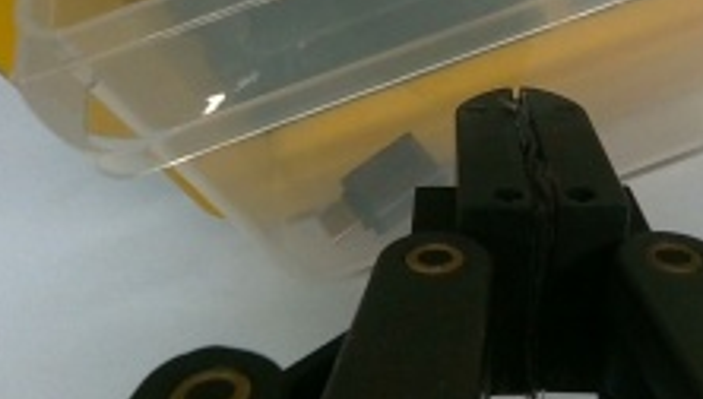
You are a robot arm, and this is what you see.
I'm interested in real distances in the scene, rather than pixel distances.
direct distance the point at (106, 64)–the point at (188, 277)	4.4 inches.
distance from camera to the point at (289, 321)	6.6 inches.
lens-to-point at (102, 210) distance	8.0 inches.
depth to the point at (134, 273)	7.4 inches.
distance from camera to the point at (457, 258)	2.9 inches.
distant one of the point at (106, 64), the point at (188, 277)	The point at (188, 277).
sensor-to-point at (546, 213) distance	3.1 inches.
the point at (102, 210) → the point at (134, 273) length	1.0 inches.
